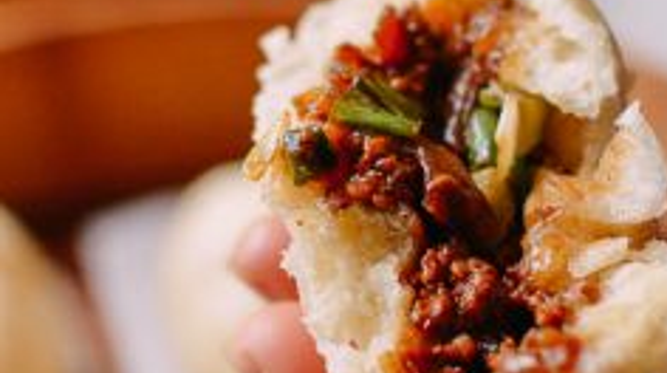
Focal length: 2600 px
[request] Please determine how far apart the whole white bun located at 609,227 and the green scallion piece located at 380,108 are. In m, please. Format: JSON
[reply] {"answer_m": 0.036}
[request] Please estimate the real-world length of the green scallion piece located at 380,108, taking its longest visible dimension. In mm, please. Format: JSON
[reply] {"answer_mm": 11}
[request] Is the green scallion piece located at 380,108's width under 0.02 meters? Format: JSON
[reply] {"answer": true}
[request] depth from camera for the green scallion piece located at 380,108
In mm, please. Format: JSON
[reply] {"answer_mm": 339}
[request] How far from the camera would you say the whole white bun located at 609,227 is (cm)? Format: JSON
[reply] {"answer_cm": 32.6}
